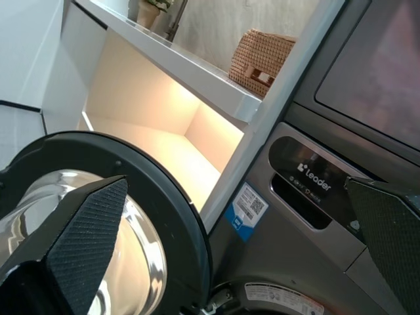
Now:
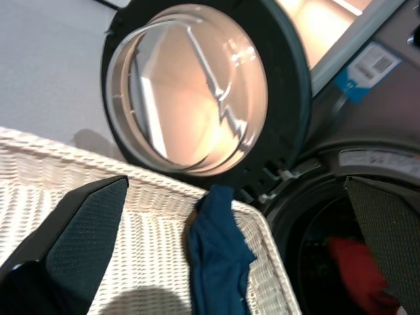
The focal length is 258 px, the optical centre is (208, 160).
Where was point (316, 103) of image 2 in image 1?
[214, 237]
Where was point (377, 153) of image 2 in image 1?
[273, 289]
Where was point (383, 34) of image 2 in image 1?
[251, 178]
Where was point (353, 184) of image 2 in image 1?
on the gripper
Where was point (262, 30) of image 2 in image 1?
[144, 194]
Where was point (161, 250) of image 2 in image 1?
out of view
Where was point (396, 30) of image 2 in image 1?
[260, 176]
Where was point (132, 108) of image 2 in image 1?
hidden
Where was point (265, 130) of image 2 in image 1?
[170, 279]
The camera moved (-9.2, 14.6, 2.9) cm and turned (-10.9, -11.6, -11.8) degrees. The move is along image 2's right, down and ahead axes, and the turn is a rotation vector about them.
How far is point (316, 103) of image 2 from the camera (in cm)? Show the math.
Match in image 1: (214, 237)
Lens distortion: small
Corrected for the turn = (214, 237) rotated by (10.9, 11.6, 11.8) degrees = (255, 192)
Parallax in y = 192 - 103 = 89 px
Pixels from centre = 192 - 160 = 32 px
Depth = (focal length * move down - pixels from centre * move ahead) / parallax = (258 * 14.6 - 32 * 2.9) / 89 = (3766.8 - 92.8) / 89 = 3674 / 89 = 41.3 cm
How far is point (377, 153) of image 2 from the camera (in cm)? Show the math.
Match in image 1: (273, 289)
Lens distortion: small
Corrected for the turn = (273, 289) rotated by (10.9, 11.6, 11.8) degrees = (301, 254)
Parallax in y = 254 - 153 = 101 px
Pixels from centre = 254 - 160 = 94 px
Depth = (focal length * move down - pixels from centre * move ahead) / parallax = (258 * 14.6 - 94 * 2.9) / 101 = (3766.8 - 272.6) / 101 = 3494.2 / 101 = 34.6 cm
